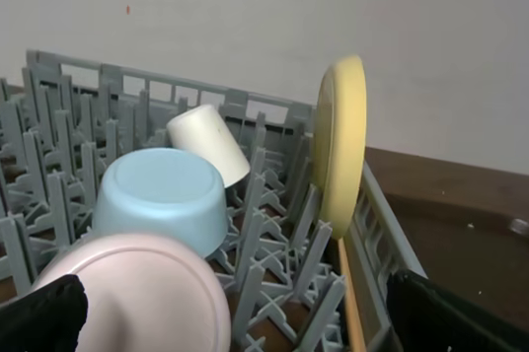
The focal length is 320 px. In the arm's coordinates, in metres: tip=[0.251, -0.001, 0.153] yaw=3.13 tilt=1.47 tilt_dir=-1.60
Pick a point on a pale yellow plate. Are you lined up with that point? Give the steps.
Pale yellow plate: at (340, 117)
Spot straight below the gripper: below the image
Gap right in the image ≈ 0.086 m
Gap up in the image ≈ 0.175 m
Image right, in the arm's axes = (cos(yaw), sin(yaw)) = (cos(3.13), sin(3.13)) = (-1.000, 0.012)
Image up, in the arm's axes = (-sin(yaw), cos(yaw)) = (-0.012, -1.000)
Move = gap right × image right + gap up × image up = 0.086 × (-1.000, 0.012) + 0.175 × (-0.012, -1.000) = (-0.088, -0.174) m
New position = tip + move = (0.251, -0.001) + (-0.088, -0.174) = (0.163, -0.175) m
Length of the move = √((-0.088)² + (-0.174)²) = 0.195 m
Lined up (within 0.02 m)? 0.195 ≥ 0.02, so no
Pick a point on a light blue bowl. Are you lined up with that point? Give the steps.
Light blue bowl: at (163, 191)
Spot straight below the gripper: below the image
Gap right in the image ≈ -0.041 m
Gap up in the image ≈ 0.138 m
Image right, in the arm's axes = (cos(yaw), sin(yaw)) = (cos(3.13), sin(3.13)) = (-1.000, 0.012)
Image up, in the arm's axes = (-sin(yaw), cos(yaw)) = (-0.012, -1.000)
Move = gap right × image right + gap up × image up = -0.041 × (-1.000, 0.012) + 0.138 × (-0.012, -1.000) = (0.039, -0.138) m
New position = tip + move = (0.251, -0.001) + (0.039, -0.138) = (0.290, -0.139) m
Length of the move = √(0.039² + (-0.138)²) = 0.143 m
Lined up (within 0.02 m)? 0.143 ≥ 0.02, so no
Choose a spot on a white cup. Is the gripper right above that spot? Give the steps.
White cup: at (200, 133)
Spot straight below the gripper: below the image
Gap right in the image ≈ -0.022 m
Gap up in the image ≈ 0.240 m
Image right, in the arm's axes = (cos(yaw), sin(yaw)) = (cos(3.13), sin(3.13)) = (-1.000, 0.012)
Image up, in the arm's axes = (-sin(yaw), cos(yaw)) = (-0.012, -1.000)
Move = gap right × image right + gap up × image up = -0.022 × (-1.000, 0.012) + 0.240 × (-0.012, -1.000) = (0.019, -0.240) m
New position = tip + move = (0.251, -0.001) + (0.019, -0.240) = (0.270, -0.241) m
Length of the move = √(0.019² + (-0.240)²) = 0.241 m
Lined up (within 0.02 m)? 0.241 ≥ 0.02, so no
